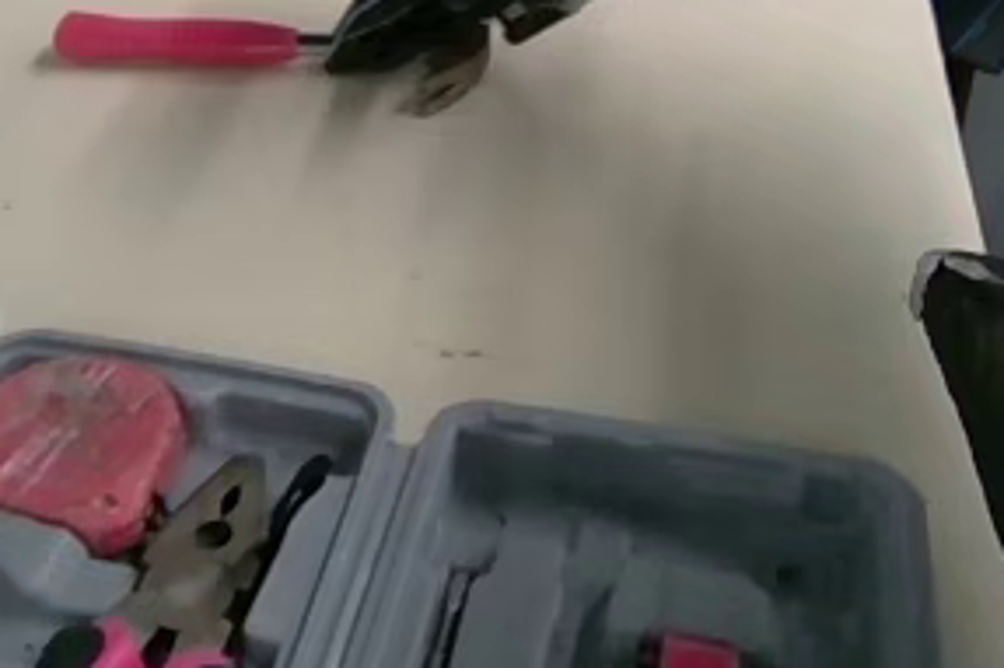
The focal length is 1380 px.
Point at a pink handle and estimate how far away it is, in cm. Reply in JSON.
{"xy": [208, 43], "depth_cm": 53.8}
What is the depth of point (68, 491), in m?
0.324
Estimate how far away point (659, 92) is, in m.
0.503
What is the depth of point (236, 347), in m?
0.388
